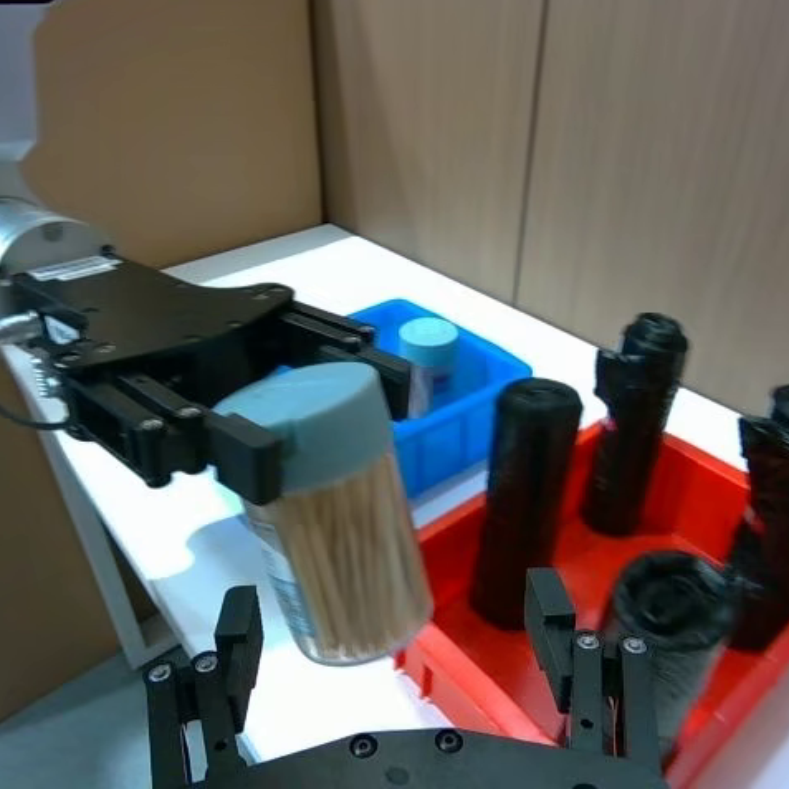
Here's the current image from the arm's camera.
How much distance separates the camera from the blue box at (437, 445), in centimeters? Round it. 49 cm
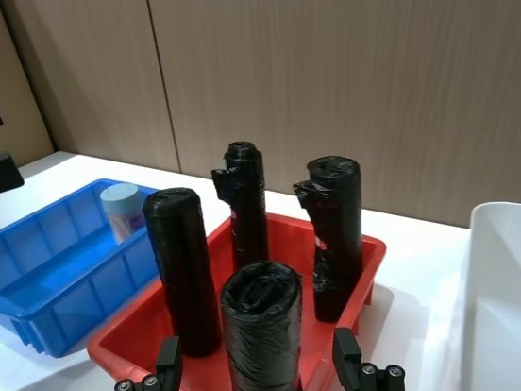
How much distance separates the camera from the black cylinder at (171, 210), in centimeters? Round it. 28 cm
